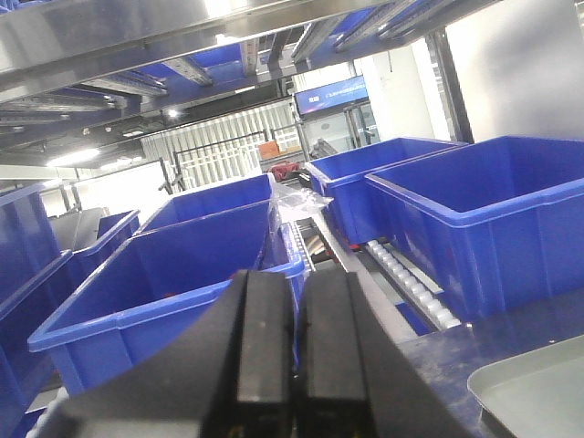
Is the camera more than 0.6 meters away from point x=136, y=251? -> yes
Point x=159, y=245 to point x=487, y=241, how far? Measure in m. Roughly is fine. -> 0.87 meters
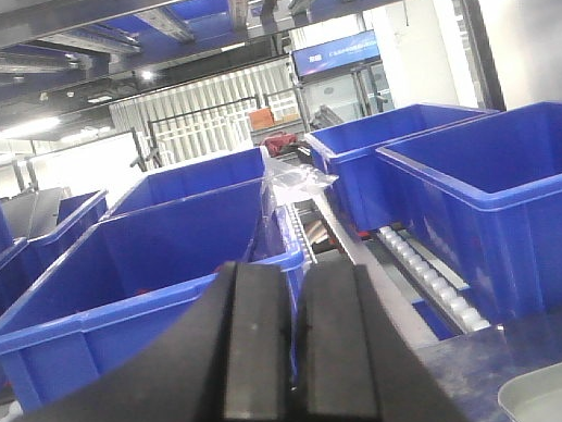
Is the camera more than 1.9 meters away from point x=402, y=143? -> no
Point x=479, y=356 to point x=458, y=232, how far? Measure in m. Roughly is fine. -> 0.19 meters
